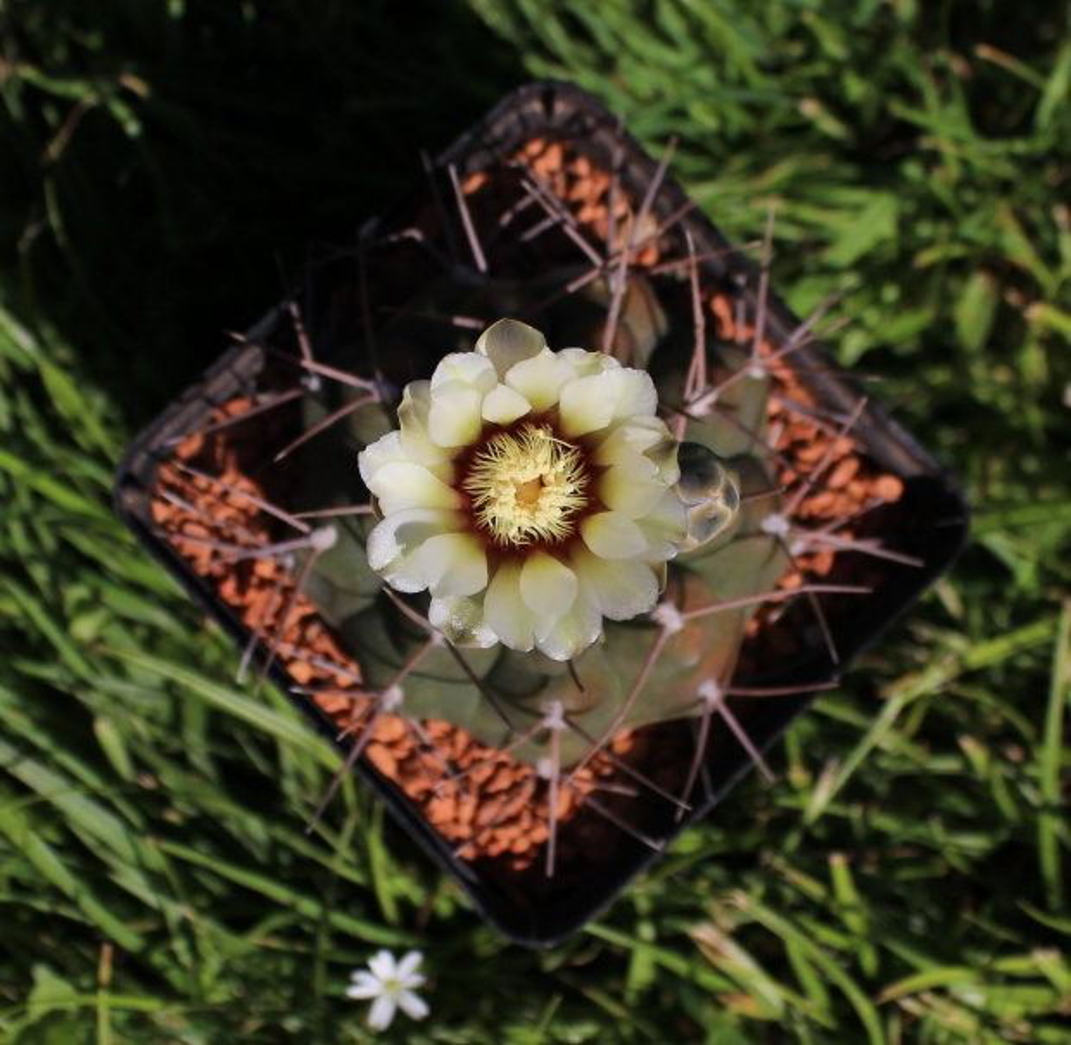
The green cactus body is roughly 5 cm across.
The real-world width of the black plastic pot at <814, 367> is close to 7 cm.
